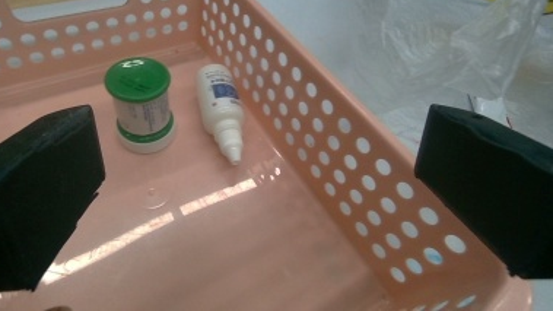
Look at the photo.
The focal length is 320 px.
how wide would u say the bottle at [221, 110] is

3.0 cm.

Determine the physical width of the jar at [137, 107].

3.1 cm.

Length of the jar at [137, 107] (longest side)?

6.4 cm.

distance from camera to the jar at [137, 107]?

18.9 cm.

